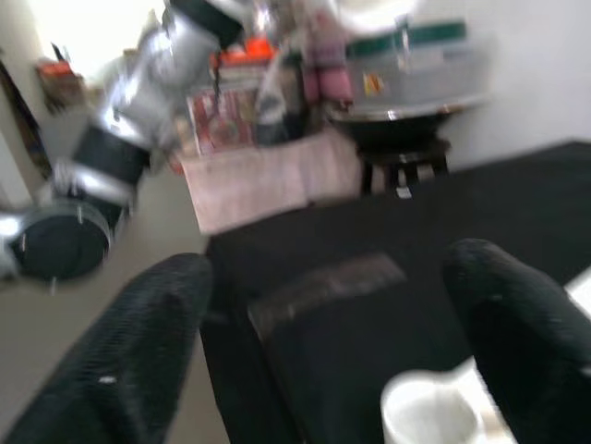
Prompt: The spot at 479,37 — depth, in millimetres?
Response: 878 millimetres

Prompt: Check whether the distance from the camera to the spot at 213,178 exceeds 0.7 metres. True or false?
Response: true

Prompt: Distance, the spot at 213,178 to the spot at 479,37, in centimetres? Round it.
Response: 78 centimetres

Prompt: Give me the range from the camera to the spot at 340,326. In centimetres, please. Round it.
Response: 35 centimetres

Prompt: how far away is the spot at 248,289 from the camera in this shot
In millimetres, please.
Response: 420 millimetres

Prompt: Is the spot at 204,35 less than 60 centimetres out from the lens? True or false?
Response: true

